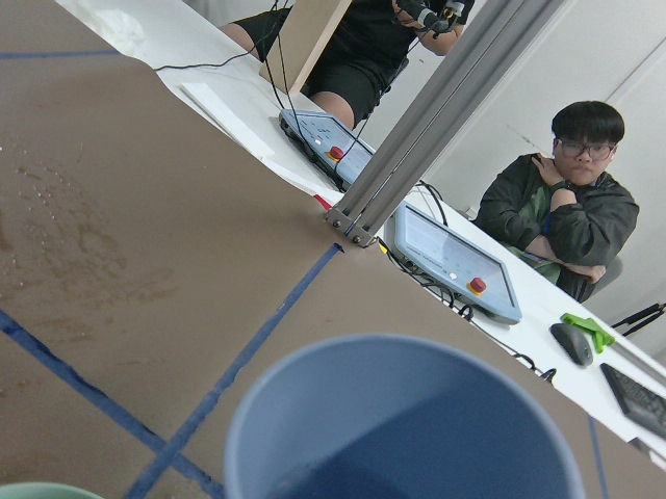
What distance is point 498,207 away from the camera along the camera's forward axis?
1.477m

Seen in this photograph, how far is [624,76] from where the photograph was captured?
2.085 meters

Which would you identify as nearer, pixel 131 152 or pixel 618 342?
pixel 131 152

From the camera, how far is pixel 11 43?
53.4cm

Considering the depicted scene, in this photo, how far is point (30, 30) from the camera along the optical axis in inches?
22.61

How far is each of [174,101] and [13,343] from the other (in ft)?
1.422

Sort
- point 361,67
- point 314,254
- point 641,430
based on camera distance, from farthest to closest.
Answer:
point 361,67 > point 641,430 > point 314,254

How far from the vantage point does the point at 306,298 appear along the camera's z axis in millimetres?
489

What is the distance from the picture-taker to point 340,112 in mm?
1355

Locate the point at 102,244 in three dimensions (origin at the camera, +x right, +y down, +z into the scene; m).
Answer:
(-0.190, -0.003, 0.395)

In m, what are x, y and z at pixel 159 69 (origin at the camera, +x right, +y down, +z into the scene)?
(-0.339, -0.348, 0.935)

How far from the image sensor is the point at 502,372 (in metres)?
0.594

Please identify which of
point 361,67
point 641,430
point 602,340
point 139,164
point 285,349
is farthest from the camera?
point 361,67

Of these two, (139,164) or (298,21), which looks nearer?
(139,164)

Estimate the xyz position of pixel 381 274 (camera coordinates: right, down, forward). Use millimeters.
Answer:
(59, 34, 607)

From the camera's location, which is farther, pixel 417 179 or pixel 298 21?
pixel 298 21

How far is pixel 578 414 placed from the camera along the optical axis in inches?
24.61

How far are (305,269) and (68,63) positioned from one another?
37.4 cm

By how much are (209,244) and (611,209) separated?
133.0 cm

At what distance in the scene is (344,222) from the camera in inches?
24.03

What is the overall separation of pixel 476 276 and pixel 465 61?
21.51 inches

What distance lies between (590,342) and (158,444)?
108.5cm

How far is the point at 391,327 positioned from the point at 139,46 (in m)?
0.794
